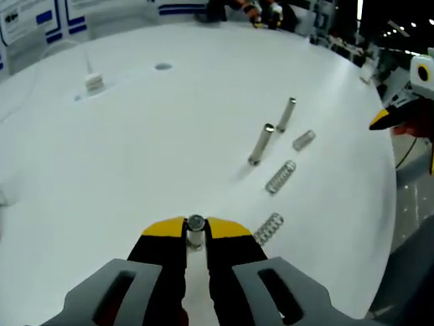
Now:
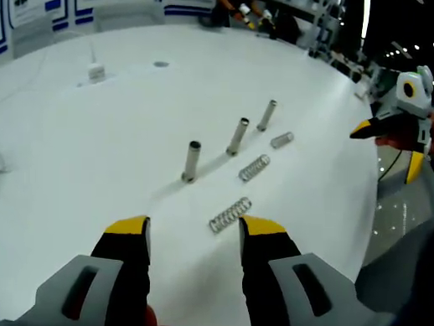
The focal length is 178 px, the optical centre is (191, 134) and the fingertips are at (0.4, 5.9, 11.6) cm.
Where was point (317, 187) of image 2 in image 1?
[344, 188]
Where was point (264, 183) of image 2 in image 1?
[292, 193]
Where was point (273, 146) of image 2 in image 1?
[295, 148]
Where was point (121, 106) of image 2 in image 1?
[125, 119]
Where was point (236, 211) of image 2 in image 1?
[268, 230]
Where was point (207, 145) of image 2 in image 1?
[226, 156]
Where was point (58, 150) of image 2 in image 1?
[60, 176]
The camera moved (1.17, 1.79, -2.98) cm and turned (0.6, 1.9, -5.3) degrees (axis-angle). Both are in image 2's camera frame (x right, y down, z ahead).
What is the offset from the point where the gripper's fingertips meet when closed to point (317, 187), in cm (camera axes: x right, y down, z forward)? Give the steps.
Match in image 1: (344, 188)
Lens distortion: too large to triangulate
Depth ≈ 21.2 cm
Right of the camera ≈ 19.3 cm
Down from the camera ≈ 8.0 cm
Offset = (right, down, depth) - fingertips = (19.3, 8.0, 21.2) - (0.4, 5.9, 11.6) = (18.9, 2.1, 9.6) cm
Would the fingertips close on that exact spot? no
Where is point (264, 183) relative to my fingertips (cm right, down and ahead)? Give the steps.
Match in image 1: (292, 193)
Lens distortion: too large to triangulate
Depth ≈ 21.1 cm
Right of the camera ≈ 9.5 cm
Down from the camera ≈ 6.4 cm
Offset = (right, down, depth) - fingertips = (9.5, 6.4, 21.1) - (0.4, 5.9, 11.6) = (9.1, 0.5, 9.5) cm
Would the fingertips close on that exact spot? no
